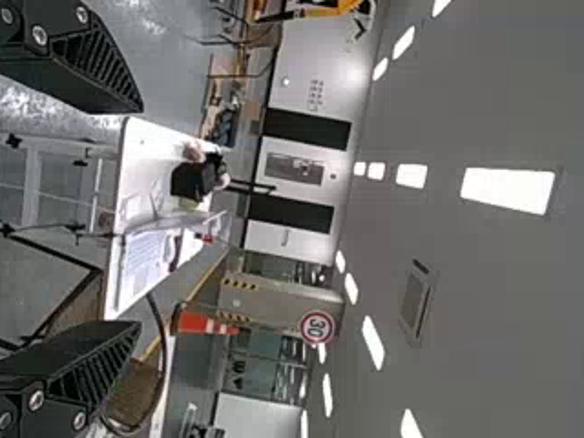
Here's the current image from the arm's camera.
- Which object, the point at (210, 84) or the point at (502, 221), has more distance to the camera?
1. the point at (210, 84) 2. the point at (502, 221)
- 1. the point at (210, 84)
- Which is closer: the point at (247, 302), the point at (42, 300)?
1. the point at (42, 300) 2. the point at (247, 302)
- 1. the point at (42, 300)
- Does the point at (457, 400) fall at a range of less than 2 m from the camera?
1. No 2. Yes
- 1. No
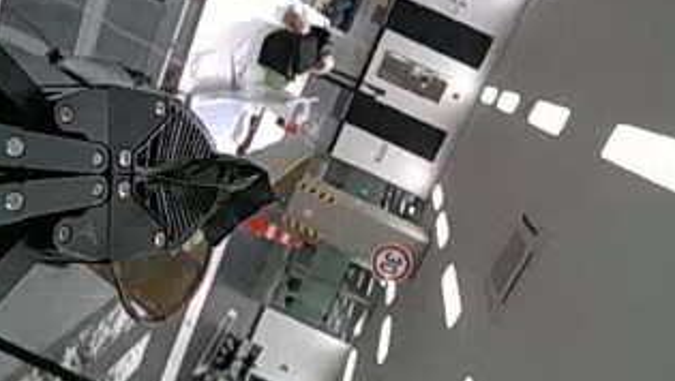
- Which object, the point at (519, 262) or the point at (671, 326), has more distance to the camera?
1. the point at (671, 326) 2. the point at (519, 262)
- 2. the point at (519, 262)
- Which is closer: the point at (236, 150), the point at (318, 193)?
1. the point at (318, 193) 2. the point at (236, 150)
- 2. the point at (236, 150)
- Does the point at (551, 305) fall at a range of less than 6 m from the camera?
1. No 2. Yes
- 2. Yes
